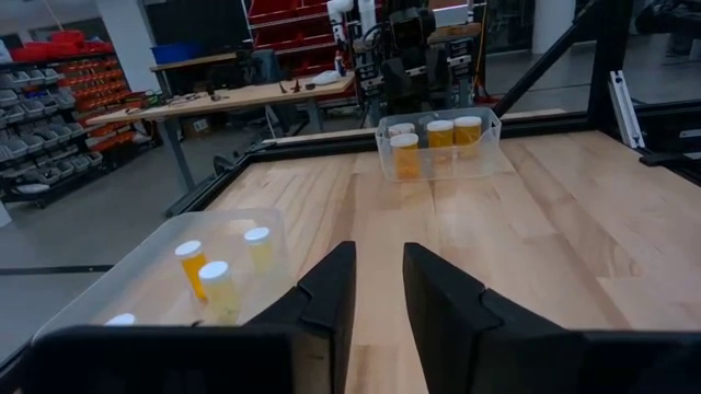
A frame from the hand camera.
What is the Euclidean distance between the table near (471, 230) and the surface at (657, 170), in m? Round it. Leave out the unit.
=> 0.30
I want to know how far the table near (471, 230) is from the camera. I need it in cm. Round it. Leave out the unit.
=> 45
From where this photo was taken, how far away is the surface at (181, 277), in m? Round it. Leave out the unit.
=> 0.45
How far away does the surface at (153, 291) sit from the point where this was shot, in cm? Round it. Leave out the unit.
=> 43
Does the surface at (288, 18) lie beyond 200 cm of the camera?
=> yes
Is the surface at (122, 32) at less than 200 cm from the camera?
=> no
